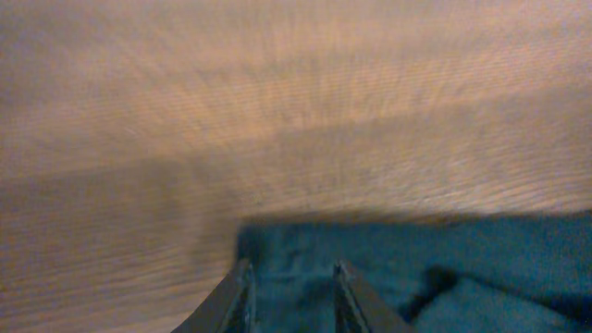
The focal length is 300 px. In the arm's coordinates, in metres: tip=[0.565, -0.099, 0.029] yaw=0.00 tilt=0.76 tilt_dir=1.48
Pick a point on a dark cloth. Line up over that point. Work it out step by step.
Dark cloth: at (490, 274)
Where the gripper would land: (287, 269)
Offset right in the picture ≈ 0.091 m
Offset up in the picture ≈ -0.002 m
Picture right, in the arm's axes = (cos(yaw), sin(yaw)) = (cos(0.00), sin(0.00)) = (1.000, 0.000)
Picture up, in the arm's axes = (-sin(yaw), cos(yaw)) = (0.000, 1.000)
Move = offset right * picture right + offset up * picture up = 0.091 * (1.000, 0.000) + (-0.002) * (0.000, 1.000) = (0.091, -0.002) m
Target = tip + move = (0.565, -0.099) + (0.091, -0.002) = (0.656, -0.101) m
Distance to move = sqrt(0.091^2 + (-0.002)^2) = 0.091 m
Lined up before moving (within 0.02 m)? 0.091 >= 0.02, so no
